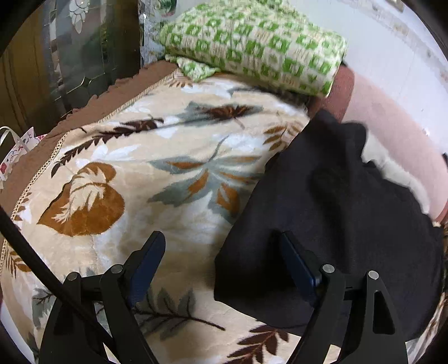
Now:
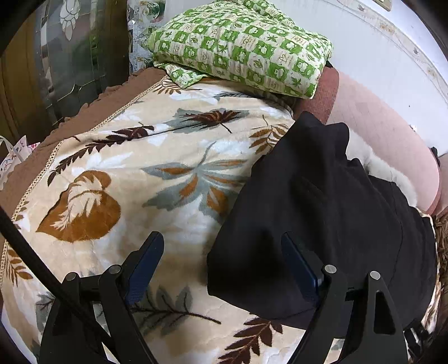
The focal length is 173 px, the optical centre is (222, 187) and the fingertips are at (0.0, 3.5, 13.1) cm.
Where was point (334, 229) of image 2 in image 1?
[356, 233]
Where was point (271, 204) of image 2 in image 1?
[289, 204]
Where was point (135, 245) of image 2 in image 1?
[137, 242]
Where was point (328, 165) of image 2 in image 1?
[347, 164]
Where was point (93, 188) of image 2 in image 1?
[97, 181]
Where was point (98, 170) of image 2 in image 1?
[103, 163]
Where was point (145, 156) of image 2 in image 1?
[153, 149]
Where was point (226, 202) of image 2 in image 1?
[237, 200]
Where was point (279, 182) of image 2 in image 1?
[298, 180]
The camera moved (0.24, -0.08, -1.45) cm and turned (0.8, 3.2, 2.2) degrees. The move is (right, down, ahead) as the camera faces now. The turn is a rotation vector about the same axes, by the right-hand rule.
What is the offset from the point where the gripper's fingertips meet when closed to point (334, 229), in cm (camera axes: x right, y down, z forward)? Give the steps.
In image 1: (356, 233)
Lens distortion: too large to triangulate
Depth by eye ≈ 12.1 cm
Right of the camera ≈ 9.5 cm
Down from the camera ≈ 3.6 cm
From the fingertips = (right, down, depth) − fingertips = (9.5, 3.6, 12.1) − (0.0, 3.5, 13.1) = (9.5, 0.1, -1.0) cm
Between the fingers? no
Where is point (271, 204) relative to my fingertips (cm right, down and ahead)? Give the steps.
In image 1: (289, 204)
Lens distortion: small
Without the rotation = (289, 204) rotated by (-0.8, -3.2, -2.2) degrees = (279, 204)
Disparity in x = 279 − 271 = 8 px, too small to triangulate
Depth by eye ≈ 15.0 cm
Right of the camera = (x − centre x) × depth ÷ focal length = (271 − 222) × 15.0 ÷ 173 = 4.2 cm
Down from the camera = (y − centre y) × depth ÷ focal length = (204 − 187) × 15.0 ÷ 173 = 1.5 cm
From the fingertips = (right, down, depth) − fingertips = (4.2, 1.5, 15.0) − (0.0, 3.5, 13.1) = (4.2, -2.0, 1.9) cm
Between the fingers? no
